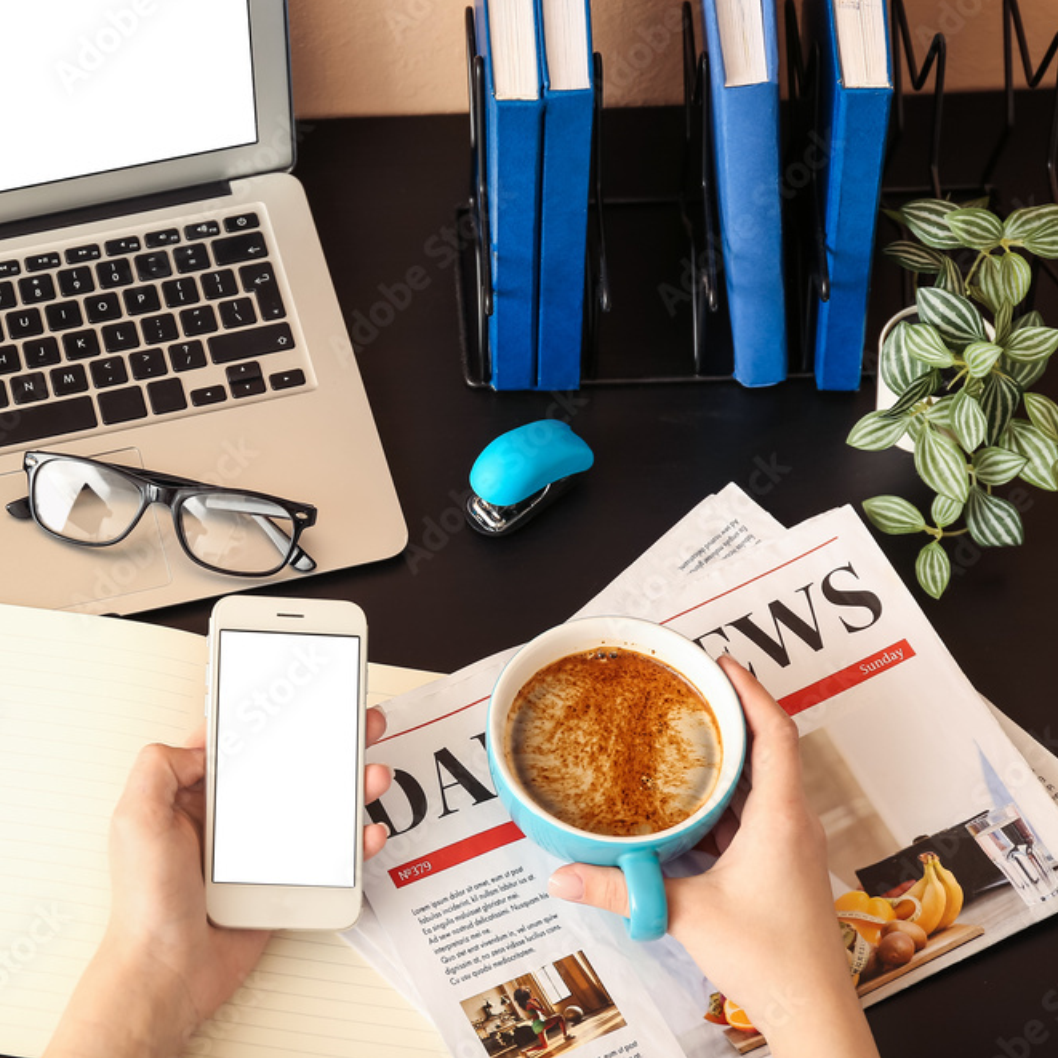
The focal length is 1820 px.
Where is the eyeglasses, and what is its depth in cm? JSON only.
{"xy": [189, 501], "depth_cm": 80.9}
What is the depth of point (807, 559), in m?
0.807
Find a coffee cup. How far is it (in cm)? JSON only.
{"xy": [617, 748], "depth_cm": 72.7}
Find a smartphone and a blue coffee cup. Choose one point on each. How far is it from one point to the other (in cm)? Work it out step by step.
Smartphone: at (285, 762), depth ≈ 73.8 cm
Blue coffee cup: at (597, 844), depth ≈ 69.6 cm
Difference in the image plane ≈ 12.3 cm
Depth difference = 73.8 - 69.6 = 4.2 cm
Straight-line distance = √(difference in the image plane² + depth difference²) = √(12.3² + 4.2²) = 13.0 cm
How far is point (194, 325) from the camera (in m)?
0.858
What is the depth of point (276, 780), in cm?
73.6
